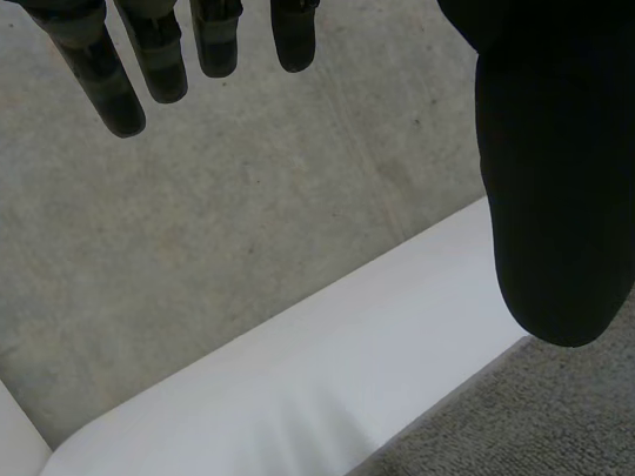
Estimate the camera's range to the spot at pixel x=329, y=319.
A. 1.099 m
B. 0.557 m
B. 0.557 m
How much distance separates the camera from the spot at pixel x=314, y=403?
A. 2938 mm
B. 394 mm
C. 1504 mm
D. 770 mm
B. 394 mm
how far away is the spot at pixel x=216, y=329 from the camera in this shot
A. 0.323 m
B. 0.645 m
B. 0.645 m
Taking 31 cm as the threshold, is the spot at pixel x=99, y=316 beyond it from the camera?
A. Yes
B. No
A. Yes
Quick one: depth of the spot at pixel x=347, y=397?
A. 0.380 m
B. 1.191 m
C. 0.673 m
A. 0.380 m
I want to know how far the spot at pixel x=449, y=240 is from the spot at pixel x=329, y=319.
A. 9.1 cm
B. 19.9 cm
B. 19.9 cm
